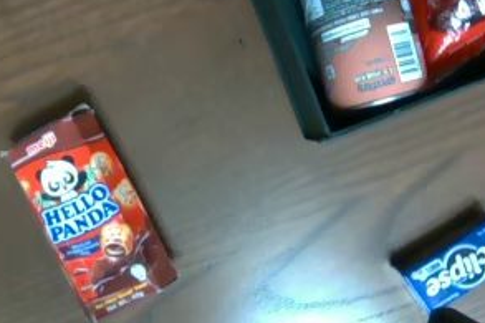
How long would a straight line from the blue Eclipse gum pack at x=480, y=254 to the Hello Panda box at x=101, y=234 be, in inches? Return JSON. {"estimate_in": 11}
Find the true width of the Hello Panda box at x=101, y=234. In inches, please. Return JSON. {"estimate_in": 3}
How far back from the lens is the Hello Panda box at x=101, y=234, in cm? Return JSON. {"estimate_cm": 39}
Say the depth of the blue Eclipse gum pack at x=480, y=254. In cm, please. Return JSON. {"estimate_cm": 38}
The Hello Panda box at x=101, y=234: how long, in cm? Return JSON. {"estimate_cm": 14}
